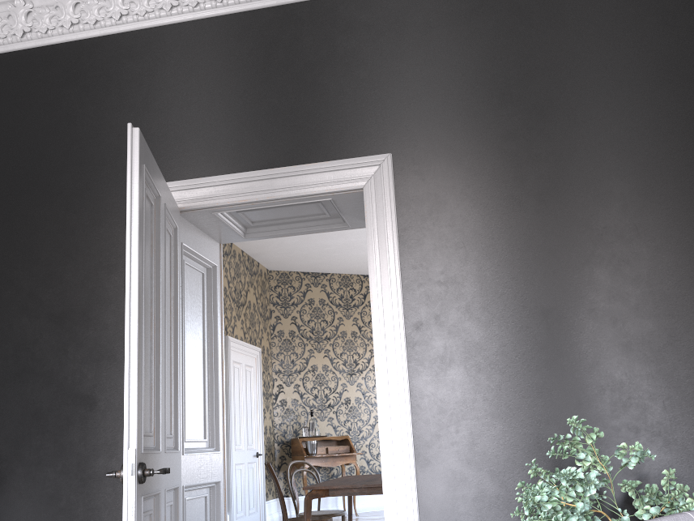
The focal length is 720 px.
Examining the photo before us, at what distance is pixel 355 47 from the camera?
13.1ft

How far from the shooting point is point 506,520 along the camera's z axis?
327 centimetres

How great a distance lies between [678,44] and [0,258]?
3.84 meters

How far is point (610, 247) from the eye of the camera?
11.4 feet

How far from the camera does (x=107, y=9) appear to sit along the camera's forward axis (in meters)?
4.32

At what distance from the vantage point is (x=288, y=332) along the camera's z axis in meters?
11.6

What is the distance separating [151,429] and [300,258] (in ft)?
26.8

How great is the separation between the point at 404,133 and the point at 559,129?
788 mm

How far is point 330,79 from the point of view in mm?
3982

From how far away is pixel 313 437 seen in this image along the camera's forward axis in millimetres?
10833

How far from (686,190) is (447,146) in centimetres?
118

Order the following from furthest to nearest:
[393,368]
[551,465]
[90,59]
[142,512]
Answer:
[90,59]
[393,368]
[551,465]
[142,512]

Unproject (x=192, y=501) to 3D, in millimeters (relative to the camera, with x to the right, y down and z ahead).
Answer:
(-849, 1324, 3898)

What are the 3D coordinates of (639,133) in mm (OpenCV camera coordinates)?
(1447, -629, 3580)

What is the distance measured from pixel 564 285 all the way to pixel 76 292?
2602 millimetres

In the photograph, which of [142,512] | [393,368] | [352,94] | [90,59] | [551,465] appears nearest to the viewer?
[142,512]

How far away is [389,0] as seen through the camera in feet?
13.2

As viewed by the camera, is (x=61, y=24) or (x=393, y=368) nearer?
(x=393, y=368)

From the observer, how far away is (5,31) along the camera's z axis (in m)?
4.46

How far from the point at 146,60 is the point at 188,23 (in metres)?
0.33

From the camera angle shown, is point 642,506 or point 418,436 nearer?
point 642,506

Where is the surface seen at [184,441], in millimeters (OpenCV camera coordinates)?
(-861, 955, 3766)

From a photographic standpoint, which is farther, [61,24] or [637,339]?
[61,24]
